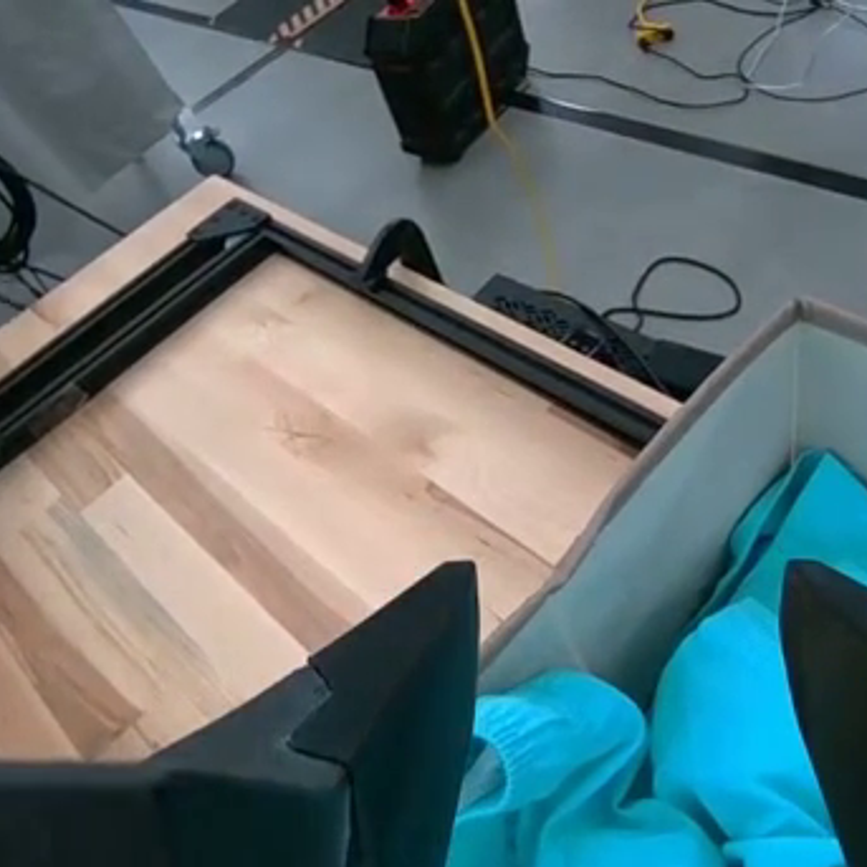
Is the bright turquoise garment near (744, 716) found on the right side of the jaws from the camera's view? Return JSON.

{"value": true}

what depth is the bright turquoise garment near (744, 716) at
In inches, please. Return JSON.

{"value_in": 10.8}

